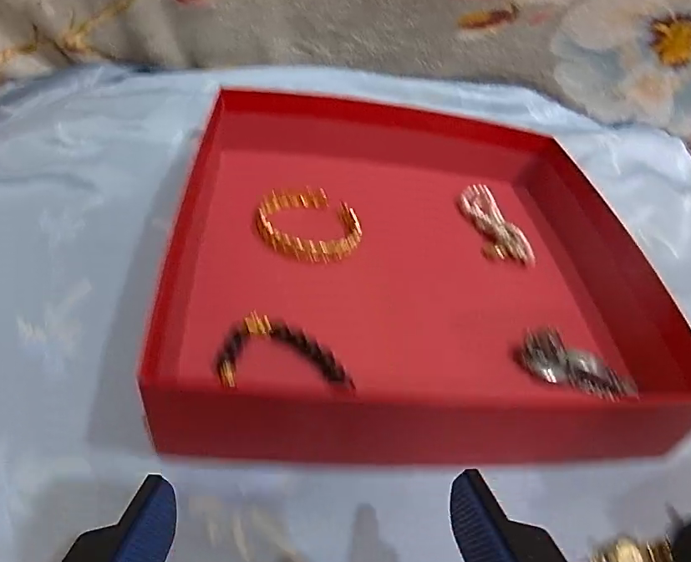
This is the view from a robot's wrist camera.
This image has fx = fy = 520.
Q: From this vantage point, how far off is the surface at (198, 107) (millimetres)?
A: 366 mm
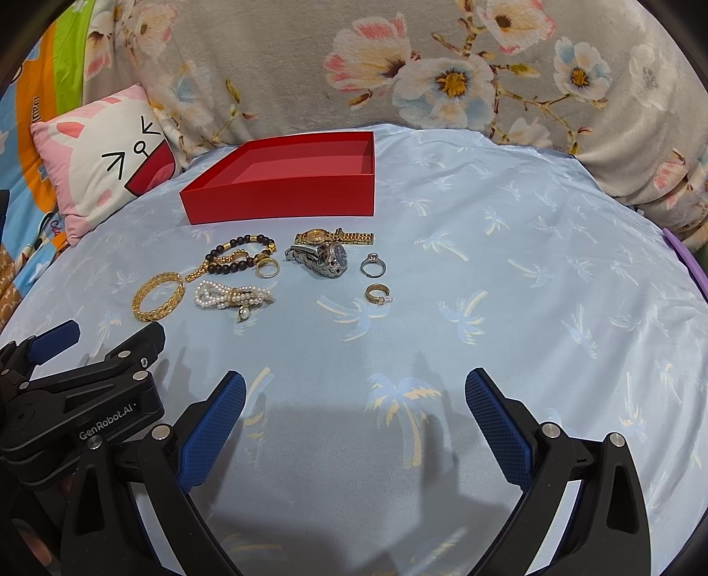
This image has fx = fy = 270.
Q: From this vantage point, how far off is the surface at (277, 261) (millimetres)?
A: 237 mm
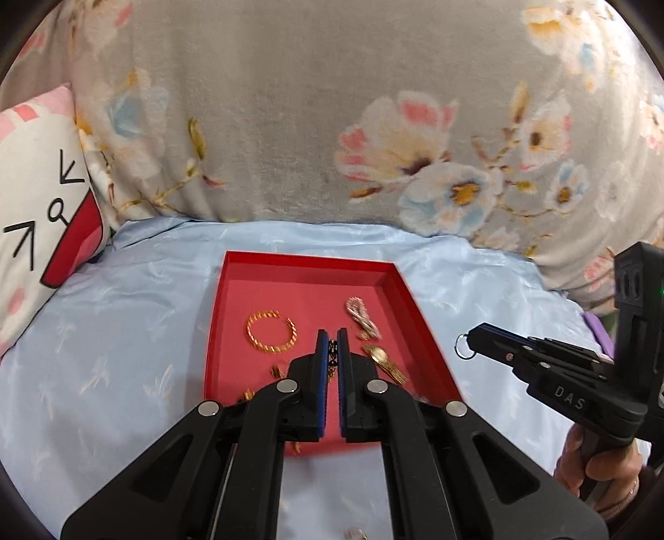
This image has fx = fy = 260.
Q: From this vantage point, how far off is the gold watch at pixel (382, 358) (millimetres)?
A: 286 mm
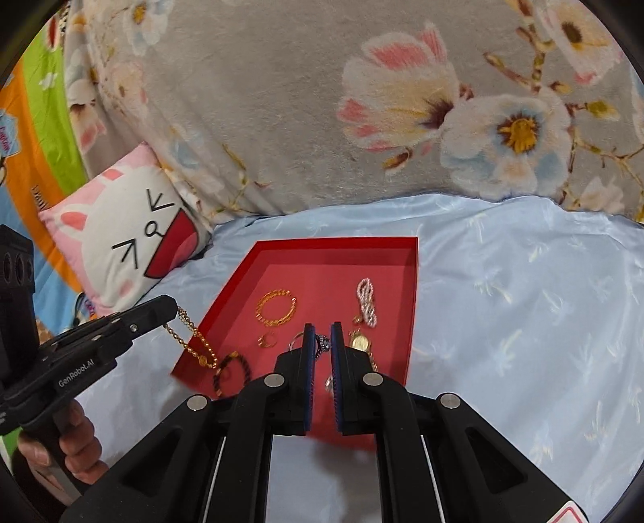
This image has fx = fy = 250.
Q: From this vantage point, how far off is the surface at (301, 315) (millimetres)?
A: 313 mm
